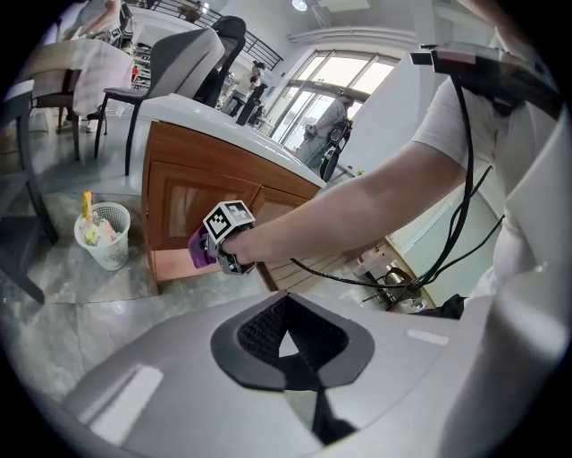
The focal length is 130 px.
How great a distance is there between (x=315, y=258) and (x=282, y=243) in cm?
137.6

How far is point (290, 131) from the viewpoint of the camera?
12.928 feet

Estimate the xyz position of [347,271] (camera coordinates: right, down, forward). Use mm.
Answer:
(994, 712, 2008)

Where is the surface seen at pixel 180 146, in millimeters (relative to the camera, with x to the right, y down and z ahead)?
(-208, -162, 202)

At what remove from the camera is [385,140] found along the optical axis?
6.580 feet

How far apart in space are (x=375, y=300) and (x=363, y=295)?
46.4cm

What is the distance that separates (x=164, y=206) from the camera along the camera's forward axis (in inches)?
10.57

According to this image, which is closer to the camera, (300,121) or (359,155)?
(359,155)

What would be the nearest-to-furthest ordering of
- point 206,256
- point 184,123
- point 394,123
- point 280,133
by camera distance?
point 184,123
point 206,256
point 394,123
point 280,133

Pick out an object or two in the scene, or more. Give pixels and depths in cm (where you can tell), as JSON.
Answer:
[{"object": "white mesh wastebasket", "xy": [105, 234]}, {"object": "sink cabinet", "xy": [179, 192], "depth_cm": 27.1}]

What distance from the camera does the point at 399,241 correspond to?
6.460 feet

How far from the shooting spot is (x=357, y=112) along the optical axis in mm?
2263

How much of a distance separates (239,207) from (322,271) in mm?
1350

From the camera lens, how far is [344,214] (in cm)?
17.8

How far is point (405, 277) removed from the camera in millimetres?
1352

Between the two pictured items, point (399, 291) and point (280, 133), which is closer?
point (399, 291)

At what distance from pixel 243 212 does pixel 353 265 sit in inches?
91.29

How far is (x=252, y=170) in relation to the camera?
1.143ft
